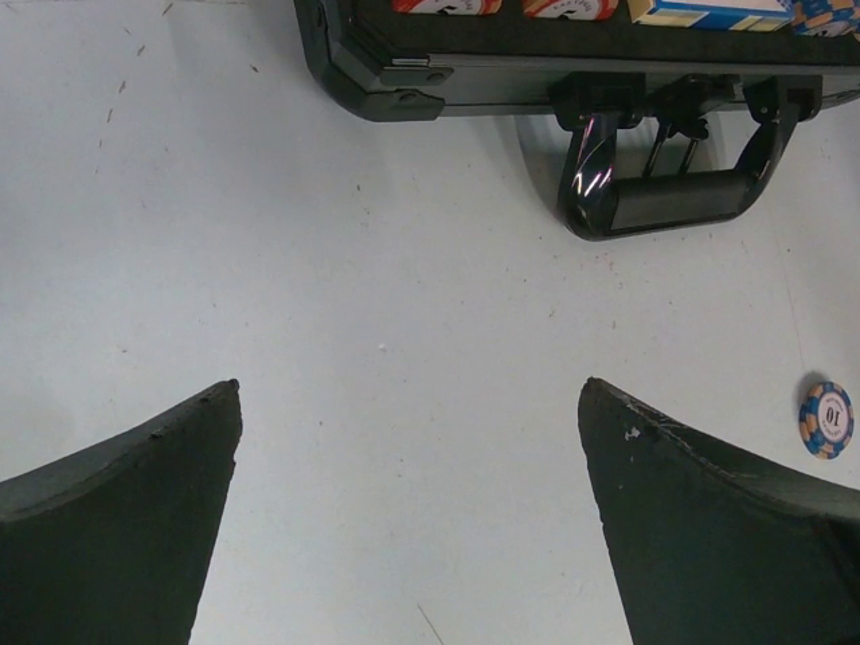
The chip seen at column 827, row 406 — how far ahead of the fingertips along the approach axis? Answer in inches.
3.6 inches
